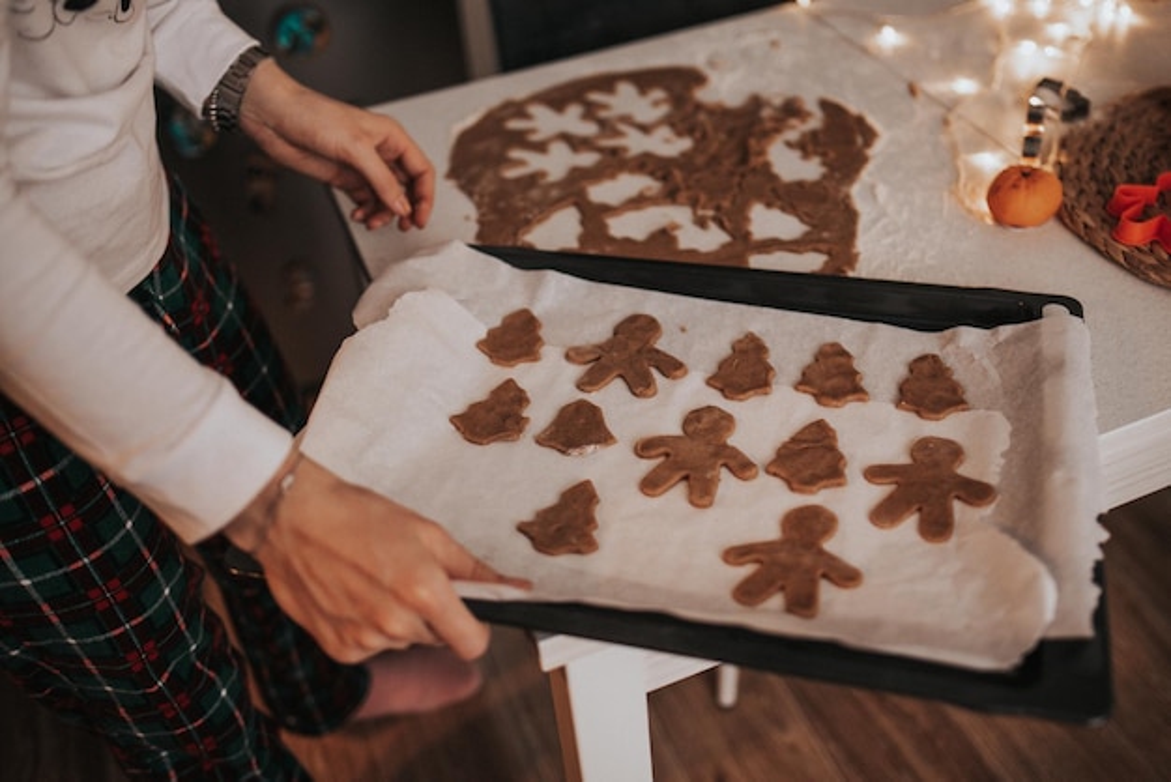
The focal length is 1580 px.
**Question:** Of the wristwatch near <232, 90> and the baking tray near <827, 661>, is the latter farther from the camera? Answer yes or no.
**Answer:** no

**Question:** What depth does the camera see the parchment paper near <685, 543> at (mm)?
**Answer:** 831 mm

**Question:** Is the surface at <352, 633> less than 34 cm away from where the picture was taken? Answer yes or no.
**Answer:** no

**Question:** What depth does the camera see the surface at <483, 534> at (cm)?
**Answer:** 84.4 cm

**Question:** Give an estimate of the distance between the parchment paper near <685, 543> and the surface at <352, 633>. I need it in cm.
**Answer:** 17.9 cm

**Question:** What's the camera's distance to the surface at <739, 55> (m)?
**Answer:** 1.332 m

